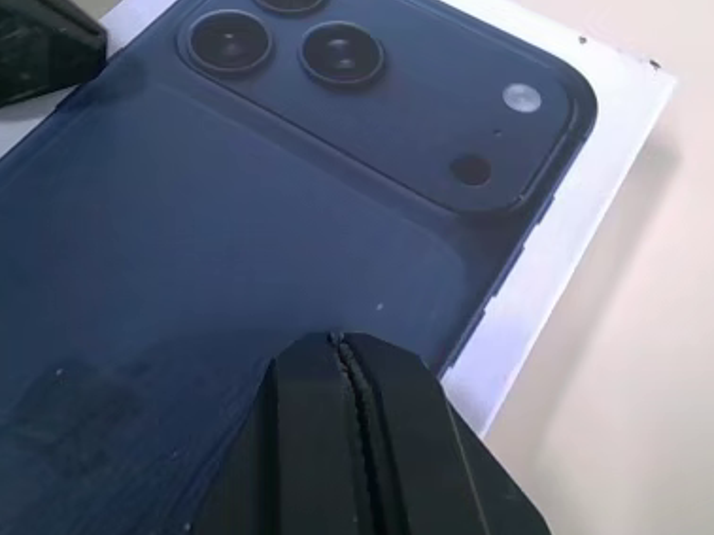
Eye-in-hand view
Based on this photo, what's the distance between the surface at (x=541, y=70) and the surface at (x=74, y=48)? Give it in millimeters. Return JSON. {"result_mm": 79}
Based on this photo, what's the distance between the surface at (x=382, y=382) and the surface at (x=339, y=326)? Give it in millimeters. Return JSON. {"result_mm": 28}
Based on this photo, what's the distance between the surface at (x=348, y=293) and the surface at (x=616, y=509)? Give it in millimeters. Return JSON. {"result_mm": 58}
